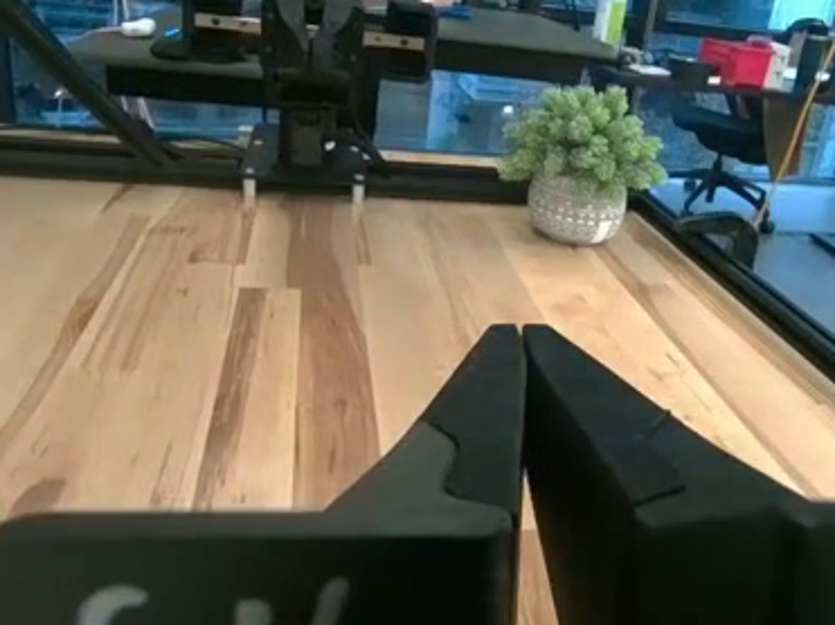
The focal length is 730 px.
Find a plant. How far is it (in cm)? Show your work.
Location: (577, 138)
Endpoints: (505, 134), (660, 144)
Apparent size = √((660 - 505)² + (144 - 134)²) = 155 px
True size ≈ 14.0 cm
Distance from the camera = focal length · true size / apparent size = 730 · 14.0 / 155 = 65.9 cm
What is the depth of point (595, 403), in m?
0.077
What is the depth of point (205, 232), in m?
0.607
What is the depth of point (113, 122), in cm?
68.3
